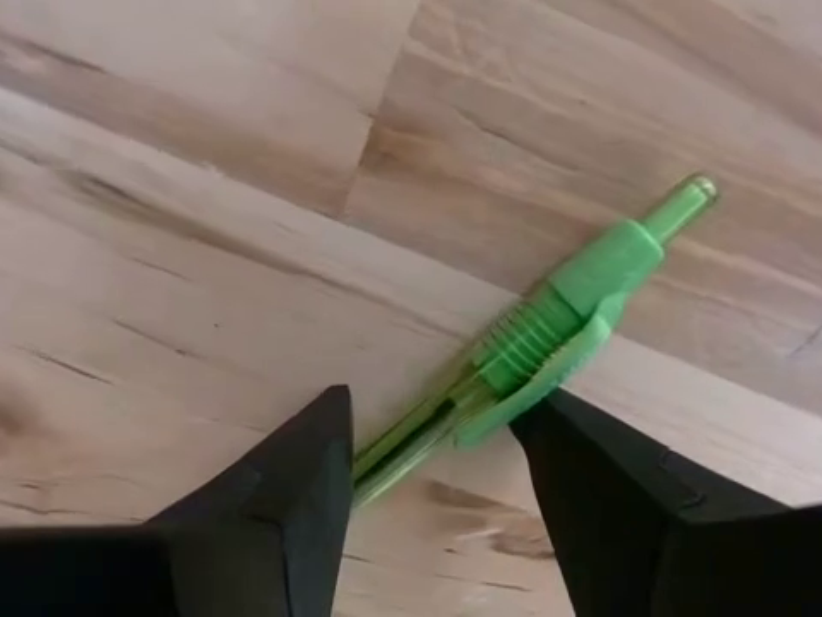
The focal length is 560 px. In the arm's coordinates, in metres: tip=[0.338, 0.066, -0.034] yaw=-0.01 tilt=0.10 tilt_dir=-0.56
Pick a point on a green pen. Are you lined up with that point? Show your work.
Green pen: pixel (540, 326)
Spot straight below the gripper: (441, 402)
Offset right in the picture ≈ 0.009 m
Offset up in the picture ≈ 0.027 m
Picture right, in the arm's axes = (cos(yaw), sin(yaw)) = (cos(-0.01), sin(-0.01)) = (1.000, -0.010)
Picture up, in the arm's axes = (-sin(yaw), cos(yaw)) = (0.010, 1.000)
Move = offset right · picture right + offset up · picture up = 0.009 · (1.000, -0.010) + 0.027 · (0.010, 1.000) = (0.009, 0.027) m
Goal = tip + move = (0.338, 0.066) + (0.009, 0.027) = (0.347, 0.093) m
Distance to move = √(0.009² + 0.027²) = 0.028 m
Lined up (within 0.02 m)? 0.028 ≥ 0.02, so no
